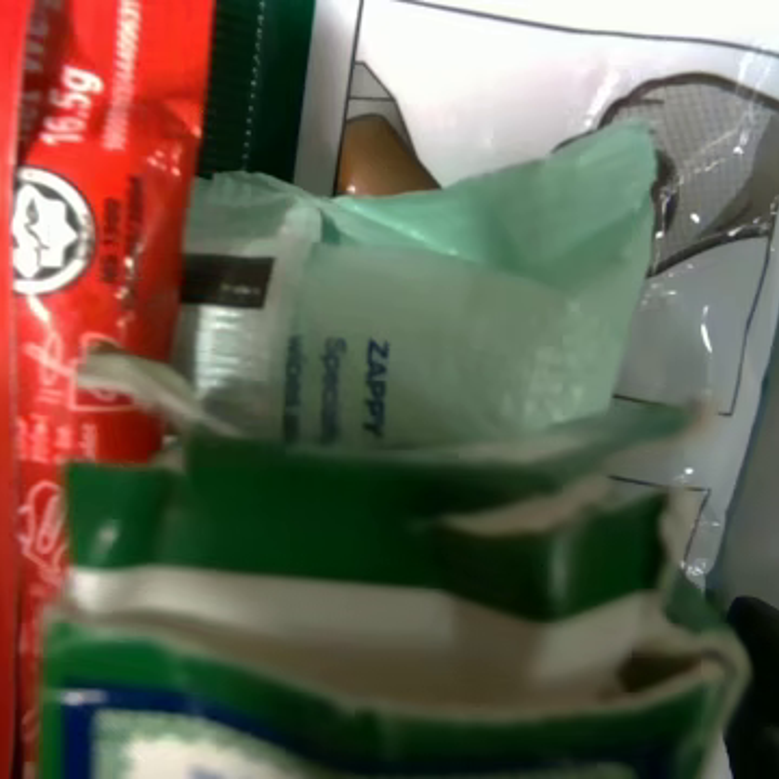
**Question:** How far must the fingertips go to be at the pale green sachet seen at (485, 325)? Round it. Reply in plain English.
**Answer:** The pale green sachet seen at (485, 325) sits 6 cm from the gripper's fingertips.

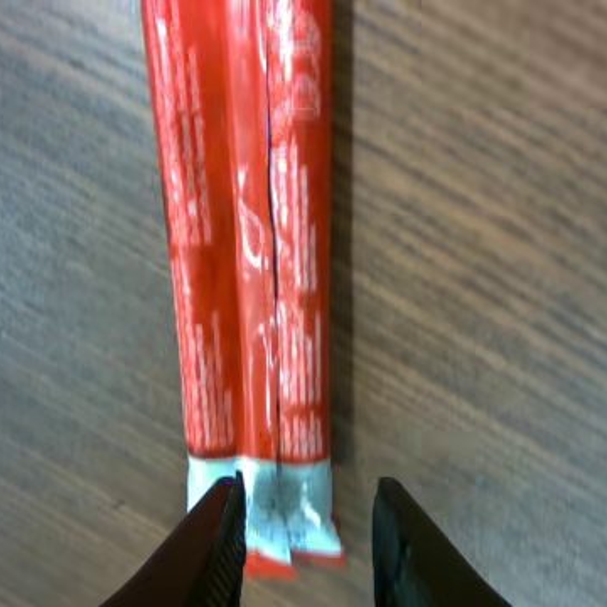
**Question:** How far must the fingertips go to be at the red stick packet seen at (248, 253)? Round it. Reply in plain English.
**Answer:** The red stick packet seen at (248, 253) sits 4 cm from the gripper's fingertips.

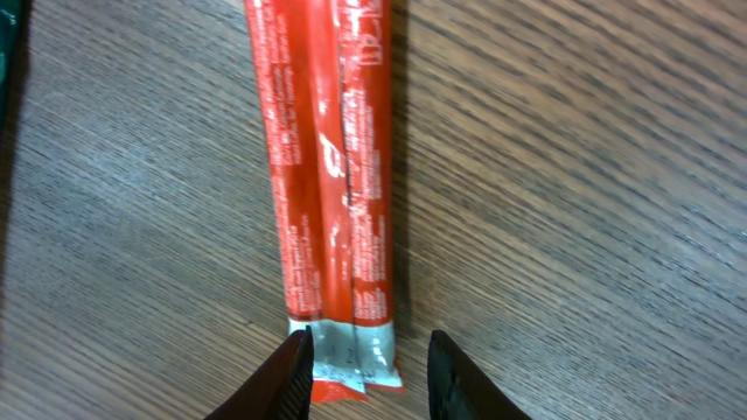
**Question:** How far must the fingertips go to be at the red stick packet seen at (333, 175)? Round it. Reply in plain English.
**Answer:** The red stick packet seen at (333, 175) sits 4 cm from the gripper's fingertips.

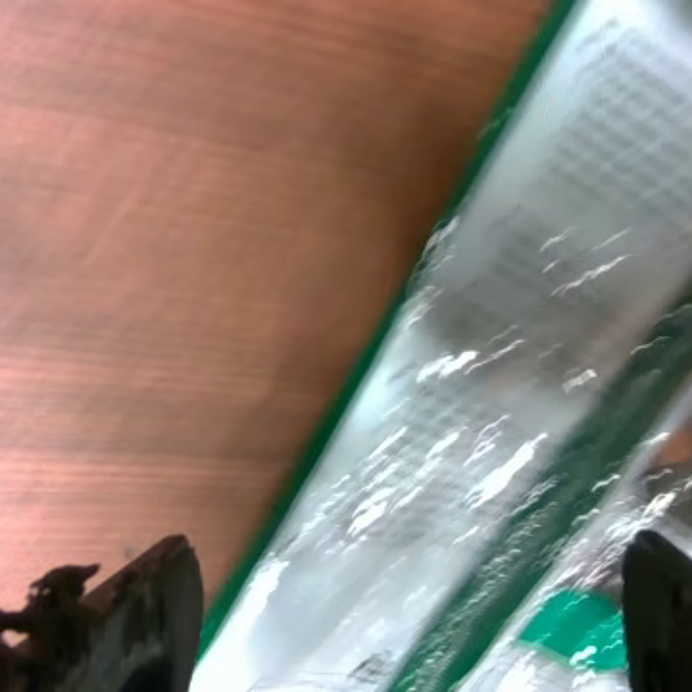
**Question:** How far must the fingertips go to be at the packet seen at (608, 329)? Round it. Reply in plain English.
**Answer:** The packet seen at (608, 329) sits 7 cm from the gripper's fingertips.

